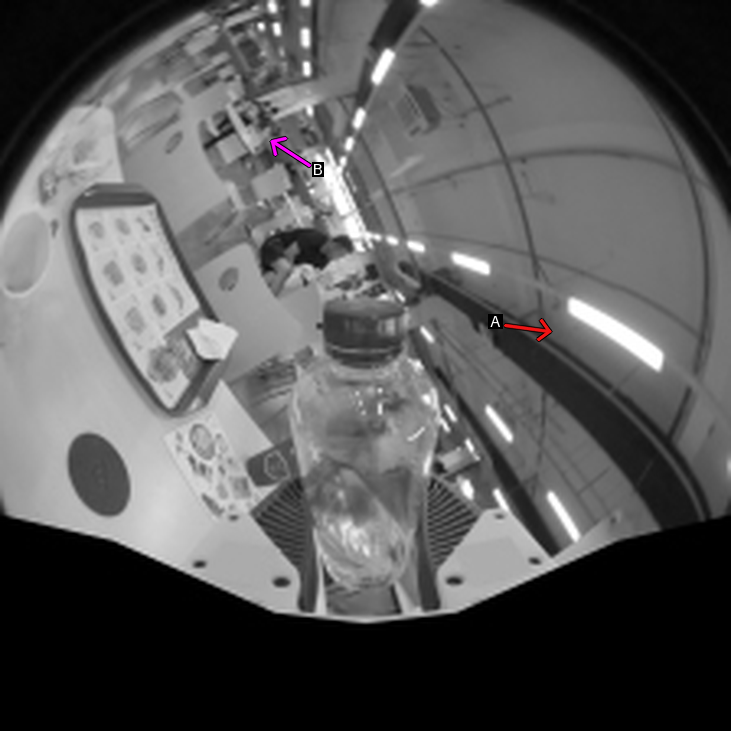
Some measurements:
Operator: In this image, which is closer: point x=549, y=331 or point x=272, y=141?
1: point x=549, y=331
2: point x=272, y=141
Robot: 1
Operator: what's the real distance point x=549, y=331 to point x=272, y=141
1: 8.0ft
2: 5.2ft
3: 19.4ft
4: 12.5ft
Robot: 3
